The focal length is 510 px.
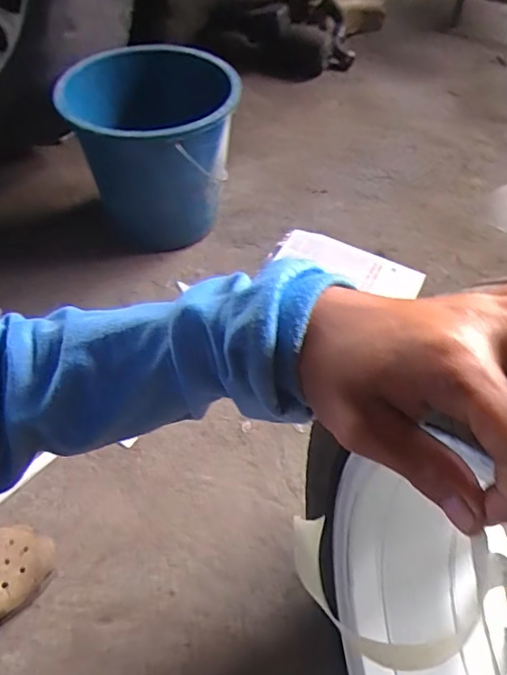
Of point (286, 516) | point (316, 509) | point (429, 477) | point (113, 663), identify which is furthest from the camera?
point (286, 516)

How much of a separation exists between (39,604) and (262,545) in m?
0.28

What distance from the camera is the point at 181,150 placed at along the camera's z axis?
2.637 feet

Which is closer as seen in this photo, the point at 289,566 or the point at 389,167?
the point at 289,566

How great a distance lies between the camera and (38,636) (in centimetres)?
60.6

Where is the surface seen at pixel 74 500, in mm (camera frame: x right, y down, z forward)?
(-245, 223, 702)

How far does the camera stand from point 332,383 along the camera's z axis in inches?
7.46

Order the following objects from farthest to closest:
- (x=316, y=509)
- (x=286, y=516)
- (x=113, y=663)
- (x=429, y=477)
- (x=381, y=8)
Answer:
(x=381, y=8) > (x=286, y=516) > (x=113, y=663) > (x=316, y=509) > (x=429, y=477)

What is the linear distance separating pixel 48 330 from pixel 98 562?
0.47 metres

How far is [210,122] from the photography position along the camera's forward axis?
0.81m

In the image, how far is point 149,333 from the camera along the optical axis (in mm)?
254

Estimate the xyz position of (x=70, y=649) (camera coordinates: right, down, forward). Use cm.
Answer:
(-21.3, 36.3, 59.8)

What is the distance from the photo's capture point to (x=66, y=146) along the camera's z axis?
117.3cm

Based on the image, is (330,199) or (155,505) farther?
(330,199)

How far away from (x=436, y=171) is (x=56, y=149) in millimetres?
880

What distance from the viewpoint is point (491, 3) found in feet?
6.03

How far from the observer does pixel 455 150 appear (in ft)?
4.24

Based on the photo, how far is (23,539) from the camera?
0.62 meters

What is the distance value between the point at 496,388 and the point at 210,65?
0.95 meters

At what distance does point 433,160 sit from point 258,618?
1.06 meters

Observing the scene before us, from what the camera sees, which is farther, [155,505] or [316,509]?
[155,505]

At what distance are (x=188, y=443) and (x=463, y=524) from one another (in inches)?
24.25

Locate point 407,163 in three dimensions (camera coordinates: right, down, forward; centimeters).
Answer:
(36.2, -40.7, 120.3)
